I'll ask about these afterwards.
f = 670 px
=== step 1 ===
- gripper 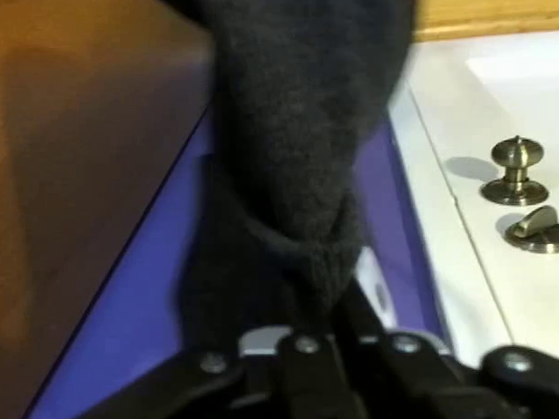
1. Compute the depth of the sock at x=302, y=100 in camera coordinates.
0.153 m
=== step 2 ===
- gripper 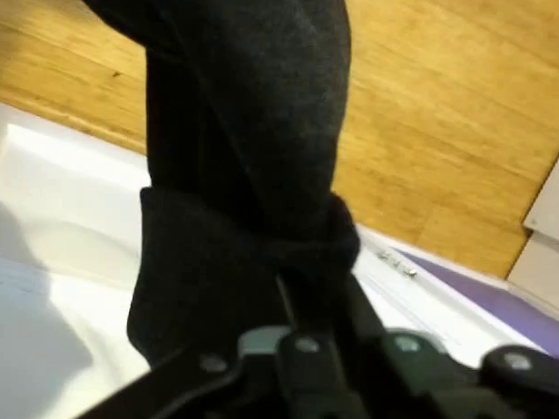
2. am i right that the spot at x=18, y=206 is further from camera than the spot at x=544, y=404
yes
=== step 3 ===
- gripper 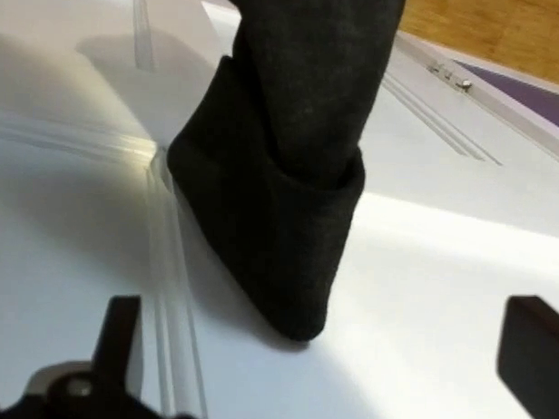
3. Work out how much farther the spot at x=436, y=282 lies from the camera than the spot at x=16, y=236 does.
0.115 m
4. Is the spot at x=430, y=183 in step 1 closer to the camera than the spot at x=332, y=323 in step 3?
no
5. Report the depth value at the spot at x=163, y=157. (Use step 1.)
0.880 m
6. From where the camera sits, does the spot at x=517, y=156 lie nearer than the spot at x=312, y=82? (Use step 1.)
no
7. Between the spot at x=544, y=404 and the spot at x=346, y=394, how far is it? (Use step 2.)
0.035 m
